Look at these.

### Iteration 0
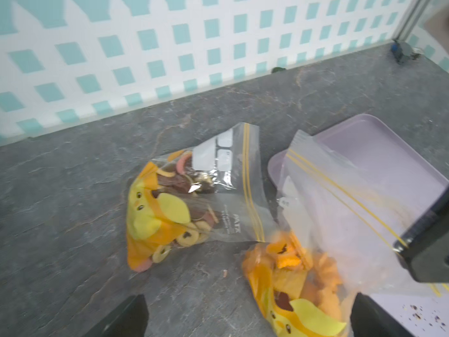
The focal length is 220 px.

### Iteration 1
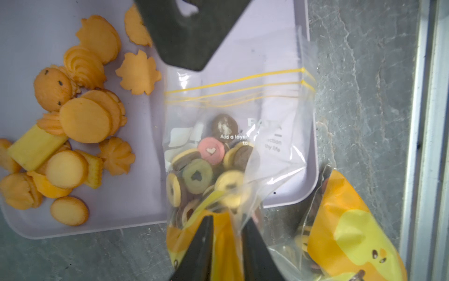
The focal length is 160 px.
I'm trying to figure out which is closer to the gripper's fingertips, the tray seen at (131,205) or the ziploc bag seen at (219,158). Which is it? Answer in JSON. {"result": "ziploc bag"}
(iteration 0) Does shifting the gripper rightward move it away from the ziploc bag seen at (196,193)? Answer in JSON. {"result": true}
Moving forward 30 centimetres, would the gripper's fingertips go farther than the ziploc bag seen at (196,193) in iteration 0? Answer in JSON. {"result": true}
